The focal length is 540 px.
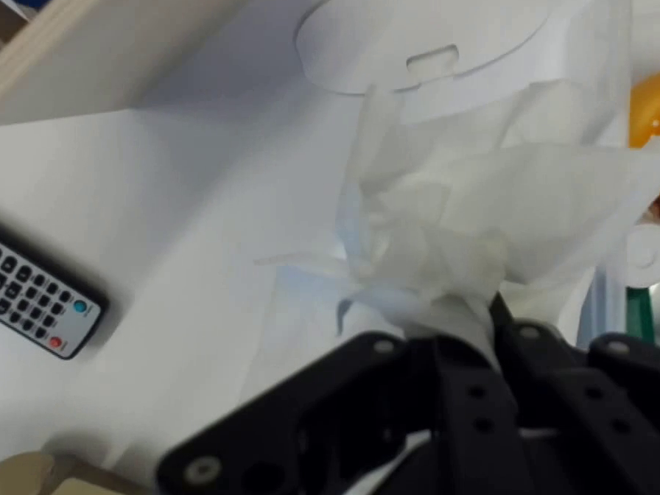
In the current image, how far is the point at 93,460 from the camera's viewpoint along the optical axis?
1.303 feet

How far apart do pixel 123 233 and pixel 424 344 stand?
0.875ft

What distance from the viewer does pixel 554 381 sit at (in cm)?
9.9

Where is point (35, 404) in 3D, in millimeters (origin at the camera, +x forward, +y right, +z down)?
(386, -202, 109)

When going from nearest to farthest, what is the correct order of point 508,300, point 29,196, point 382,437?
point 382,437 → point 508,300 → point 29,196

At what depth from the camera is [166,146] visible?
33.0 cm

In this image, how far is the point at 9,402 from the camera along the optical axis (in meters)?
0.39

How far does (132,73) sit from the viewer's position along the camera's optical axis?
27.3 cm

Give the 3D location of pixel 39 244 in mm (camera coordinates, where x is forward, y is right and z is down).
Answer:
(350, -181, -2)

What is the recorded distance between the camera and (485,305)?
142mm

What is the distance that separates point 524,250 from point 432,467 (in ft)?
0.24

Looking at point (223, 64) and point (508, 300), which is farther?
point (223, 64)

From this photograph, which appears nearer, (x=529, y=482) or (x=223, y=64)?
(x=529, y=482)

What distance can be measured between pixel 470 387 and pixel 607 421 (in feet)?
0.08

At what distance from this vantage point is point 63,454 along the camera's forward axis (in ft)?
1.30

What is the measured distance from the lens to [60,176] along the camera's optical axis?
337 millimetres

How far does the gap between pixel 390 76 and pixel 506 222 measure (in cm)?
19.6

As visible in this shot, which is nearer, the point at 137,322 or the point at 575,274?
the point at 575,274

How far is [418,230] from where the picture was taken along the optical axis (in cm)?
14.2

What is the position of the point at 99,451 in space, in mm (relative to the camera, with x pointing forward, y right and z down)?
(395, -164, 145)

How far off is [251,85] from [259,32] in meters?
0.03

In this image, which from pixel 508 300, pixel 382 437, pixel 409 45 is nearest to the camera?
pixel 382 437

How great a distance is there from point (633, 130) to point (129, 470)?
15.81 inches
